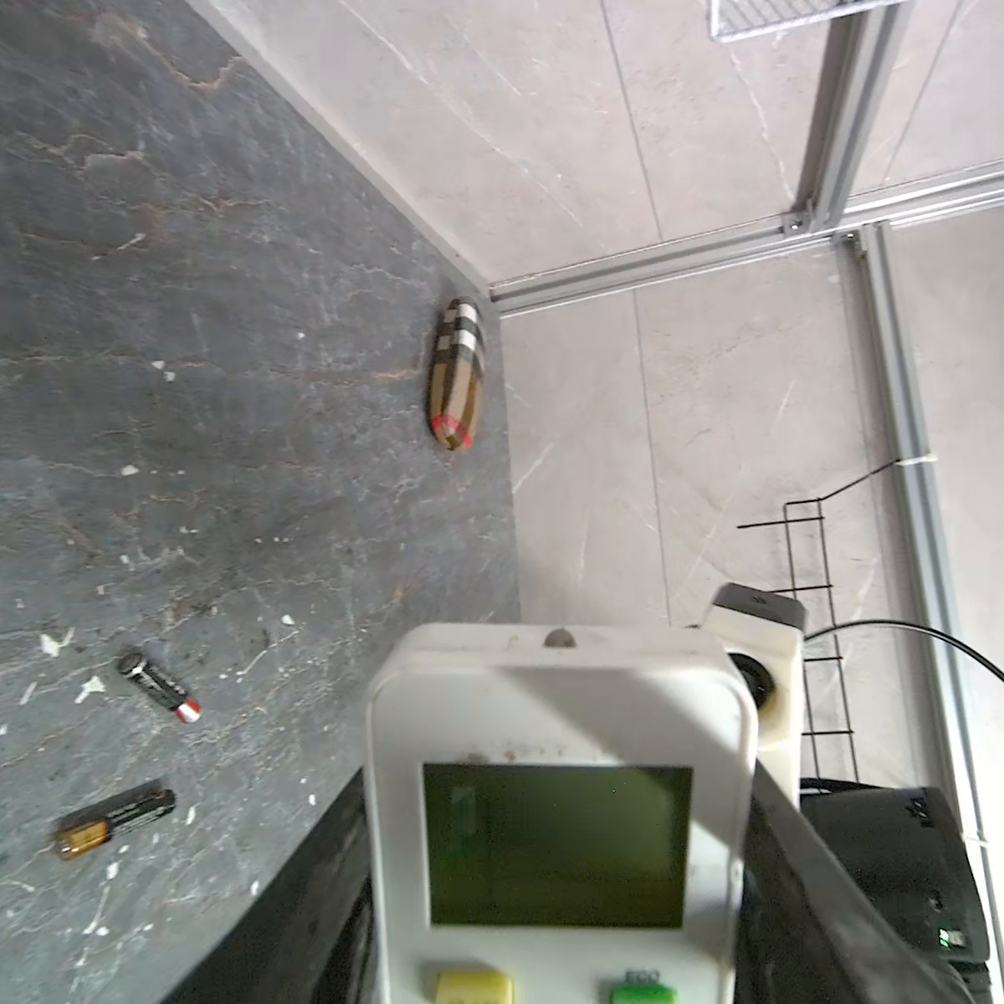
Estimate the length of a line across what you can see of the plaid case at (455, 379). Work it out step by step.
Real size ≈ 14.9 cm
Edges: (450, 449), (463, 299)
Size in the image = √((463 - 450)² + (449 - 299)²) = 151 px
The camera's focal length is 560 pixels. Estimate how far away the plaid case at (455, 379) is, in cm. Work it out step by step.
Distance from the camera = focal length × real size / size in the image = 560 × 14.9 / 151 = 55.3 cm
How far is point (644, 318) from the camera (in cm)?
76.1
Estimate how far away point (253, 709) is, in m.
0.32
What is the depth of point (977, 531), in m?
0.62
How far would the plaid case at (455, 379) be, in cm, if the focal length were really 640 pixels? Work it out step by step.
Distance from the camera = focal length × real size / size in the image = 640 × 14.9 / 151 = 63.2 cm
